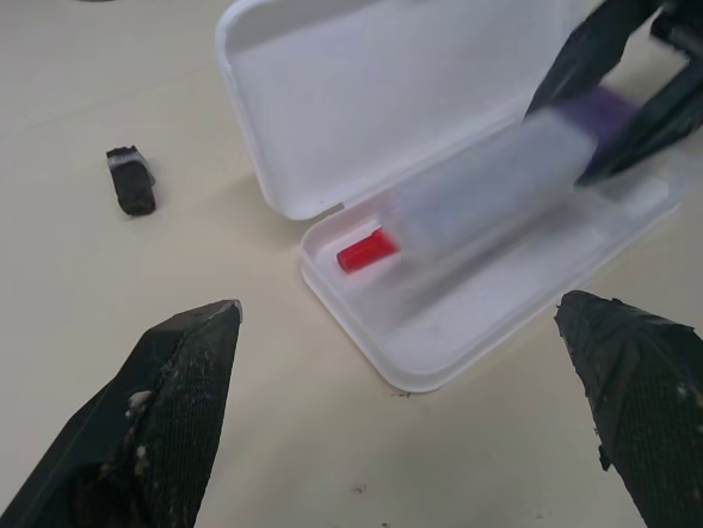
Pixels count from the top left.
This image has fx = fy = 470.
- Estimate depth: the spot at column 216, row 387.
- 8.7 cm.
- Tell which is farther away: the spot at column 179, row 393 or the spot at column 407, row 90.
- The spot at column 407, row 90.
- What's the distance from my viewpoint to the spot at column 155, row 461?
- 6.3 cm.
